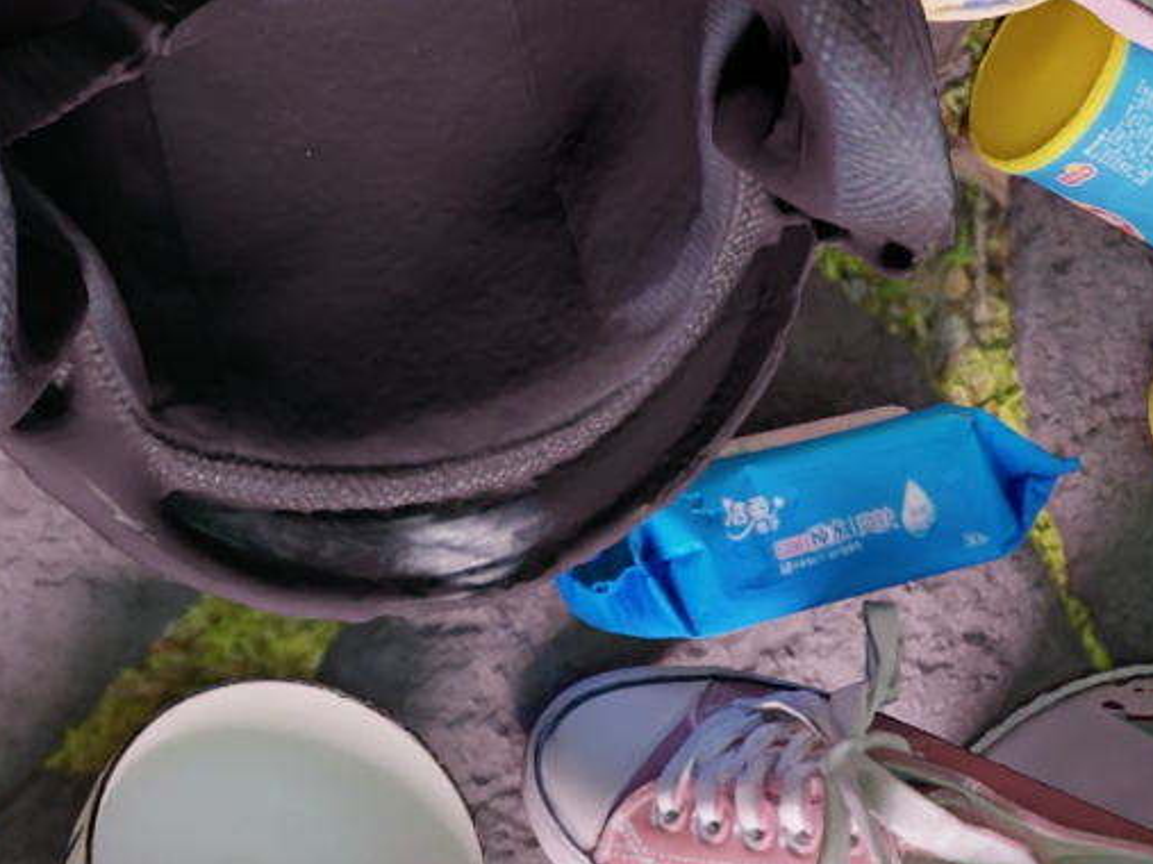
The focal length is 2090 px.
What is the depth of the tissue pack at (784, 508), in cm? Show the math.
Opposite edges: (561, 598), (1072, 459)
Actual span ≈ 16.1 cm
Apparent span = √((1072 - 561)² + (598 - 459)²) = 530 px
Depth = focal length × actual span / apparent span = 2090 × 16.1 / 530 = 63.5 cm
